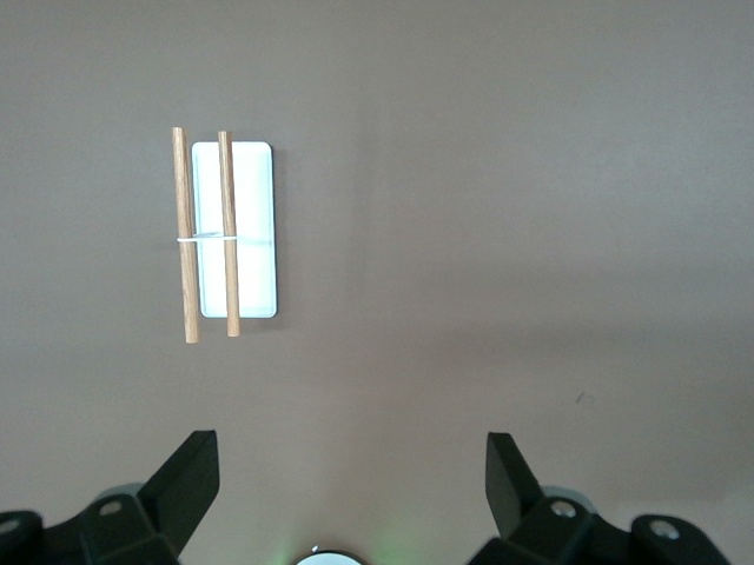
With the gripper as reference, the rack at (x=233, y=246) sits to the left.
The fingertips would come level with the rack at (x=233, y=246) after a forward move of 38.9 cm.
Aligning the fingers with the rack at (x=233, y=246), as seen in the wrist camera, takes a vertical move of 7.8 cm up.
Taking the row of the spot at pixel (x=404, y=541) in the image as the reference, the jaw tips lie above it.
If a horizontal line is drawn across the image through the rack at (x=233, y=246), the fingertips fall below it.
